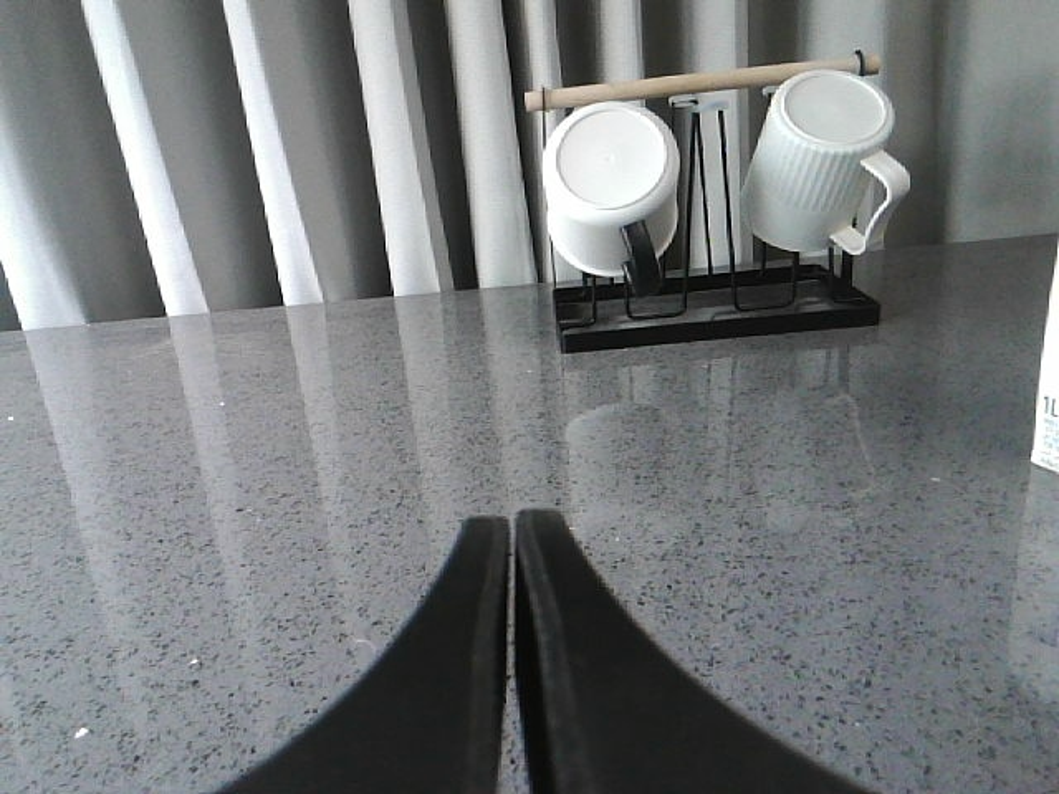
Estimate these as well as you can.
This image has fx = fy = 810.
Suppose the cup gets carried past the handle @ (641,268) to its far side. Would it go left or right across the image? Left
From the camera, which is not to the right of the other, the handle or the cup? The handle
